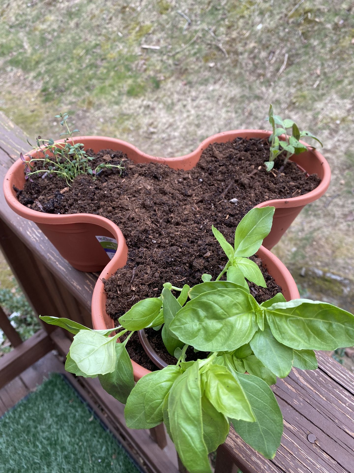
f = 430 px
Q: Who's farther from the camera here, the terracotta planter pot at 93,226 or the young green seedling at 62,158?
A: I think the young green seedling.
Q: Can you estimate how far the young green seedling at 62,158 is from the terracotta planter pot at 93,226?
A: Roughly 0.11 meters.
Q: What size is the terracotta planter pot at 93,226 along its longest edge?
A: About 0.33 meters, I think.
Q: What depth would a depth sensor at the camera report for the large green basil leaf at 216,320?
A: Its depth is about 0.28 meters.
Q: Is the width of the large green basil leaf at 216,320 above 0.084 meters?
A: no
